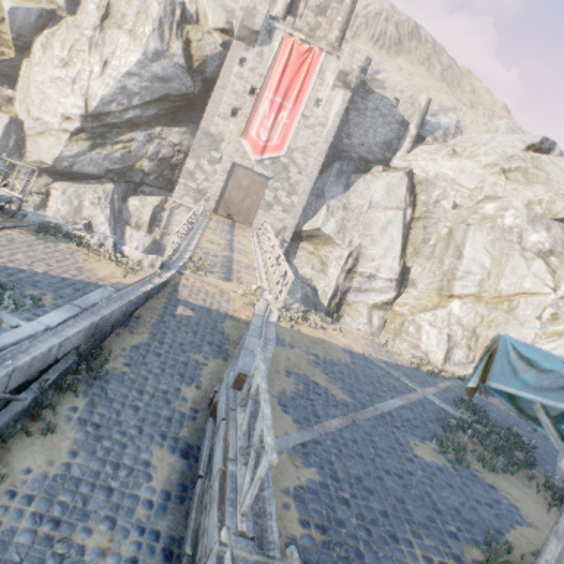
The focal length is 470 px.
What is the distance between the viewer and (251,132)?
32.2 metres

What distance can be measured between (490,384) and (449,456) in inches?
93.7

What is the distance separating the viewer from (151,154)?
33.1 metres

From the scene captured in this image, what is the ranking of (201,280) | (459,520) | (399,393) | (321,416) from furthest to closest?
(201,280)
(399,393)
(321,416)
(459,520)

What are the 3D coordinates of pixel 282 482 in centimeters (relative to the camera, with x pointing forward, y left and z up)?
(766, -1, -304)

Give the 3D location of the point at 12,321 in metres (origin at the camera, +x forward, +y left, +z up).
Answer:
(8.83, 4.93, -0.67)

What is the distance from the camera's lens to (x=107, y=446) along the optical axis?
29.5 ft

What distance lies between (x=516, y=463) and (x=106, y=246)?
13.1 metres

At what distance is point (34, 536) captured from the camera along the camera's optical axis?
717 cm

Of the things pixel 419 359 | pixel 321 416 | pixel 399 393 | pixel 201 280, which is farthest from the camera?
pixel 419 359

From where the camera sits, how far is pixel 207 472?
8.83 meters

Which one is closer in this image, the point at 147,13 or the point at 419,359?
the point at 419,359

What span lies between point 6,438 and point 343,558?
18.6 feet

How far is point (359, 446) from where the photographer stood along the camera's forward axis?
980cm

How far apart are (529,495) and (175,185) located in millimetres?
29830

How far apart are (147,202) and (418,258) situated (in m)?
19.9

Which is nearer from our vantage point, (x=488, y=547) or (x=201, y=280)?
(x=488, y=547)

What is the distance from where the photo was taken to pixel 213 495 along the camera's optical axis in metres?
7.10

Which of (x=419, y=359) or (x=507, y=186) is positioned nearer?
(x=419, y=359)

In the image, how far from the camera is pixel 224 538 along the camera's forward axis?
588cm

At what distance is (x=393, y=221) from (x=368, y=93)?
34.8 ft

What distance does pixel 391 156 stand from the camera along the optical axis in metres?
36.5

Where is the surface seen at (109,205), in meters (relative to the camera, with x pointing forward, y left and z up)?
(31.97, 11.81, 5.38)
